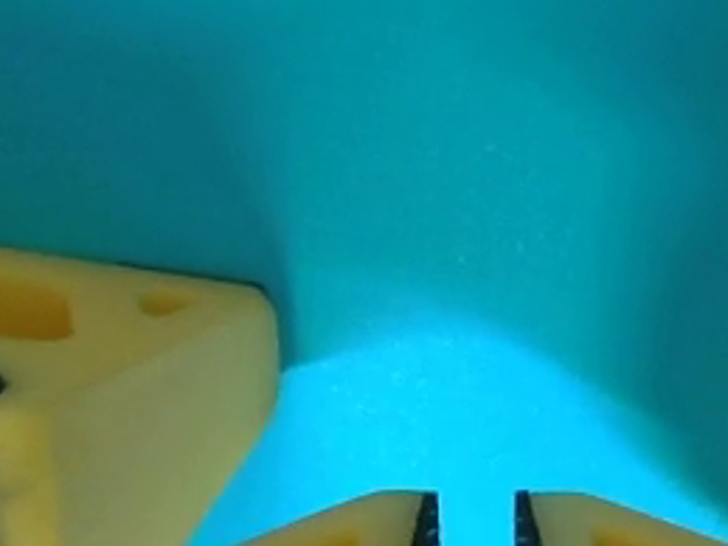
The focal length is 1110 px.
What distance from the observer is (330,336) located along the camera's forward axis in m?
0.12

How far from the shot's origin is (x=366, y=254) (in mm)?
111

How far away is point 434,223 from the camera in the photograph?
10.6 cm

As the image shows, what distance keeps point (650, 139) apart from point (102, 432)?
0.05 meters

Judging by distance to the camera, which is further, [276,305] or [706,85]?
[276,305]

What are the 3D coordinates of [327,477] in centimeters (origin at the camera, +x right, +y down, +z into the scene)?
(-0.4, 2.2, 12.6)

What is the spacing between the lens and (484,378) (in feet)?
0.37

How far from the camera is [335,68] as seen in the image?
0.10 metres

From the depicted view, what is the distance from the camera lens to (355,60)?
3.99 inches

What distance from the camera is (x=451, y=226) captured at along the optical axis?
0.11 metres

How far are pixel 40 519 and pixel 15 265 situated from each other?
2.7 centimetres

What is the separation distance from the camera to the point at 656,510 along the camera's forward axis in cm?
10.8

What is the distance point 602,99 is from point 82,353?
0.161ft

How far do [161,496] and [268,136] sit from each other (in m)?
0.03

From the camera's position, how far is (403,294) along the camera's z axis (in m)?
0.11

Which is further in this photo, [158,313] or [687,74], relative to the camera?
[158,313]

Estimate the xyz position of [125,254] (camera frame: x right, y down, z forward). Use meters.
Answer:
(-0.024, -0.002, 0.115)

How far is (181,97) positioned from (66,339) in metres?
0.03

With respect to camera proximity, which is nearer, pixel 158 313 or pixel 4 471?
pixel 4 471

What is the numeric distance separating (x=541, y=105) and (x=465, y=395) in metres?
0.03

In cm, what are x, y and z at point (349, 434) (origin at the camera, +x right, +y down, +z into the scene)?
(-0.1, 1.7, 12.2)
